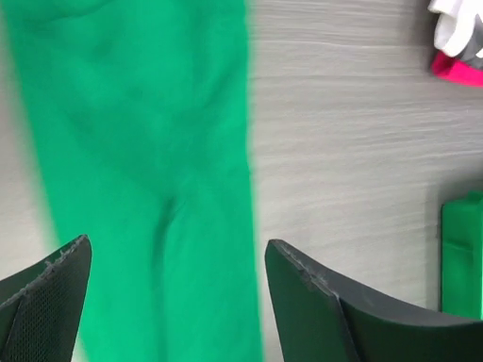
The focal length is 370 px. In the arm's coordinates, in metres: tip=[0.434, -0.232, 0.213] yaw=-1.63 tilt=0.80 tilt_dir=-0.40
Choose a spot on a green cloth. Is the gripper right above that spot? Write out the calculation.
Green cloth: at (130, 58)
Spot straight below the gripper: (111, 190)
Error right in the picture ≈ 0.018 m
Error up in the picture ≈ 0.114 m
Picture right, in the arm's axes = (cos(yaw), sin(yaw)) = (cos(-1.63), sin(-1.63)) = (-0.059, -0.998)
Picture up, in the arm's axes = (-sin(yaw), cos(yaw)) = (0.998, -0.059)
Move = error right * picture right + error up * picture up = 0.018 * (-0.059, -0.998) + 0.114 * (0.998, -0.059) = (0.113, -0.025) m
New position = tip + move = (0.434, -0.232) + (0.113, -0.025) = (0.547, -0.257) m
Length of the move = sqrt(0.113^2 + (-0.025)^2) = 0.116 m
Lined up (within 0.02 m)? 0.116 >= 0.02, so no
